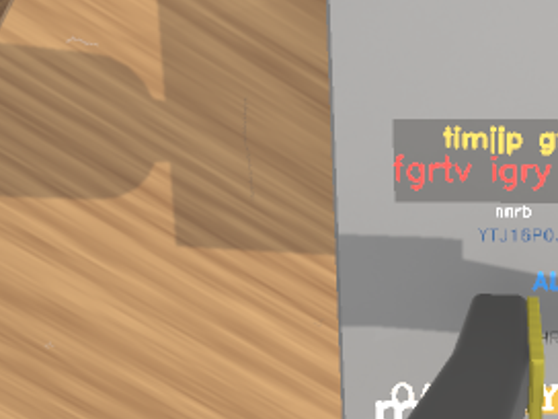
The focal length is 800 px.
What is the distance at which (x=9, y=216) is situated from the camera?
0.264m

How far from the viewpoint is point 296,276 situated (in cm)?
24.5

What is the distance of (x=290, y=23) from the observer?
0.224 meters

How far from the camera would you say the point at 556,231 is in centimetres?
12.6

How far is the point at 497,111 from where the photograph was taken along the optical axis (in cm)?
12.4

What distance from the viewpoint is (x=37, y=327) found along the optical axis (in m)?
0.272
